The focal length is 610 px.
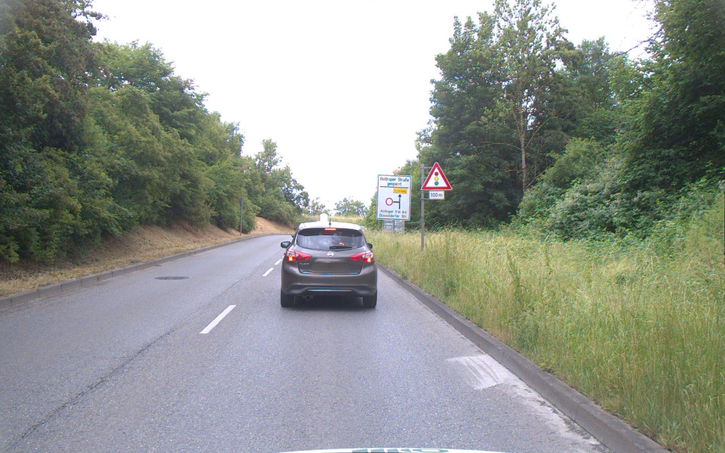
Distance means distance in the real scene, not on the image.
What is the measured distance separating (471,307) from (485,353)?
2020mm

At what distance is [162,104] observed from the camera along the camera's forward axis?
29.6 m

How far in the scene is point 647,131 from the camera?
61.3 ft

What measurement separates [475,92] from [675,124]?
18.1 m

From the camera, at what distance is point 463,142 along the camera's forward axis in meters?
36.1

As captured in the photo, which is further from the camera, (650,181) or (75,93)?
(650,181)

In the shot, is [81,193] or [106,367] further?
[81,193]

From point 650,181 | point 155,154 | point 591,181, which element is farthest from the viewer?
point 591,181

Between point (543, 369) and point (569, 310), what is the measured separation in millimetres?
1091

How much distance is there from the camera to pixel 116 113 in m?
22.1

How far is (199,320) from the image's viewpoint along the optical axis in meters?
9.46

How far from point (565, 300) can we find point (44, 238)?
1336 cm

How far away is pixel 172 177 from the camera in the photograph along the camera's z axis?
2279 cm

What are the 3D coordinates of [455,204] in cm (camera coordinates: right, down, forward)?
(542, -111, 3793)

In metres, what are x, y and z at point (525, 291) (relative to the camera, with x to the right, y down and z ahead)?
(1.88, 0.78, 7.33)

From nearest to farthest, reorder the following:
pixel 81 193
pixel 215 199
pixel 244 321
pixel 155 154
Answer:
pixel 244 321 → pixel 81 193 → pixel 155 154 → pixel 215 199

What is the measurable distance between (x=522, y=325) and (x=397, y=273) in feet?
34.9

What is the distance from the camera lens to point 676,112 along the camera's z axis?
18320mm

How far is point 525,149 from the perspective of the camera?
33.6 meters

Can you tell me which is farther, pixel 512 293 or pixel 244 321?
pixel 244 321

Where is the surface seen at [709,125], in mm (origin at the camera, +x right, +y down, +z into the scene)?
(10595, -2893, 18957)

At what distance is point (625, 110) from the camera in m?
21.2

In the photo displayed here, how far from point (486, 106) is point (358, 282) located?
28263 millimetres
